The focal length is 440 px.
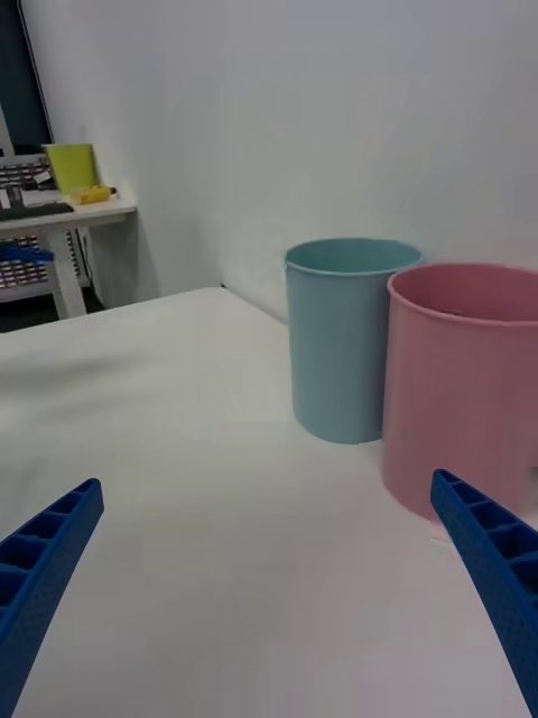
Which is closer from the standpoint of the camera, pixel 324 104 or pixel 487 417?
pixel 487 417

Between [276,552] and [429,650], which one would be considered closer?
[429,650]

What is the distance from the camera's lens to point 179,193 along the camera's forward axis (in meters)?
1.222

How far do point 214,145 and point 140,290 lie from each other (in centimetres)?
112.5

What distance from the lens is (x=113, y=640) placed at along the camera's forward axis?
35.1cm

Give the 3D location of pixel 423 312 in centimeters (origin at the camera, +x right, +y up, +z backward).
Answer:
(12.8, 4.0, -35.6)

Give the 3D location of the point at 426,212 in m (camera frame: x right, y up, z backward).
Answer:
(0.194, 0.180, -0.526)

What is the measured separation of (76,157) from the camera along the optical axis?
81.33 inches

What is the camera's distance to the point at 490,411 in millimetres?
363

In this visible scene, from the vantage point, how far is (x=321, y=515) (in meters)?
0.454

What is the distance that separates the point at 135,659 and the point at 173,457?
9.44 inches

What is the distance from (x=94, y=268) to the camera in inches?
121.58

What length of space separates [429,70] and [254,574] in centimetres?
54.6

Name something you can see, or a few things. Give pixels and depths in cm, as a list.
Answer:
- desk (61, 219): 161.7 cm

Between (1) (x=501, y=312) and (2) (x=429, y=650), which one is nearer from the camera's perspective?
(2) (x=429, y=650)

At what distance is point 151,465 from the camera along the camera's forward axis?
53.8 centimetres

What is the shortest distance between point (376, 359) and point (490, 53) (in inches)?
12.37

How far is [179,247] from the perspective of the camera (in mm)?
1352
